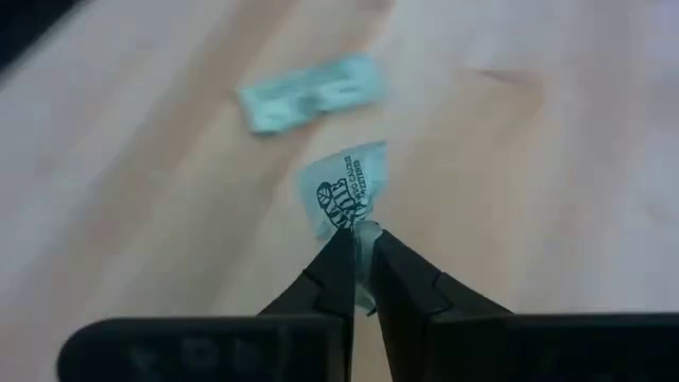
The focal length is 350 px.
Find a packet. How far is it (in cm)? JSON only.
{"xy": [308, 94], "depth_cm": 15.4}
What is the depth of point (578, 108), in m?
0.162
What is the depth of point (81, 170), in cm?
13.9
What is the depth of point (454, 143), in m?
0.151
